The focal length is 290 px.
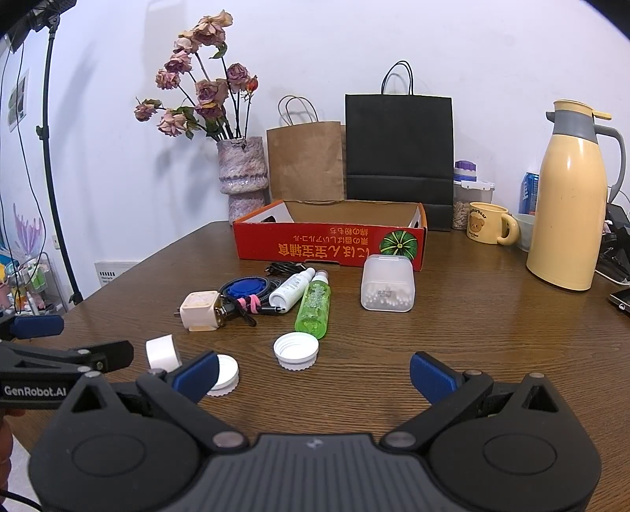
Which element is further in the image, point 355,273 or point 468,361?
point 355,273

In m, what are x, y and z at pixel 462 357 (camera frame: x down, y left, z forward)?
(0.071, -0.143, 0.257)

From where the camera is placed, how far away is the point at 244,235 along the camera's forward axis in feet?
1.650

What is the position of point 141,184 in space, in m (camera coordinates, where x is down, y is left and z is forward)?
(-0.370, 0.647, 0.897)

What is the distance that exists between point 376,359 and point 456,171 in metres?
0.549

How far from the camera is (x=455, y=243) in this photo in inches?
22.27

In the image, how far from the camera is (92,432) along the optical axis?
1.78 inches

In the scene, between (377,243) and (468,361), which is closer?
(468,361)

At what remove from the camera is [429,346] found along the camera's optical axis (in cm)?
27.7

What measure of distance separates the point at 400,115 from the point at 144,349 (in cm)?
66.2

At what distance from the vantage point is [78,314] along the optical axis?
367 millimetres

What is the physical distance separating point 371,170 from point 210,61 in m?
0.618

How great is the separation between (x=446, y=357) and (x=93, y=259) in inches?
58.57

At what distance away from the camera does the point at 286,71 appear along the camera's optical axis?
25.70 inches

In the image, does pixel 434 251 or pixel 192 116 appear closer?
pixel 434 251

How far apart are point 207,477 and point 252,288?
0.343 metres

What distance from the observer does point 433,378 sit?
0.104 m

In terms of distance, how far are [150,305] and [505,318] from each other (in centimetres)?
48.9

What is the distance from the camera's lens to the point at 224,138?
0.662m

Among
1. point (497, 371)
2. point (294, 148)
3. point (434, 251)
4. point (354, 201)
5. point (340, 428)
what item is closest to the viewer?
point (340, 428)

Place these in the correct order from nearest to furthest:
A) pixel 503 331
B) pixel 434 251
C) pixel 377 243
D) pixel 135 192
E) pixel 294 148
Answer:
1. pixel 503 331
2. pixel 377 243
3. pixel 434 251
4. pixel 294 148
5. pixel 135 192

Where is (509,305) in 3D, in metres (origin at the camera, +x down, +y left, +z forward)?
(0.028, -0.259, 0.331)

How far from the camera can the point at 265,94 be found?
0.694 meters
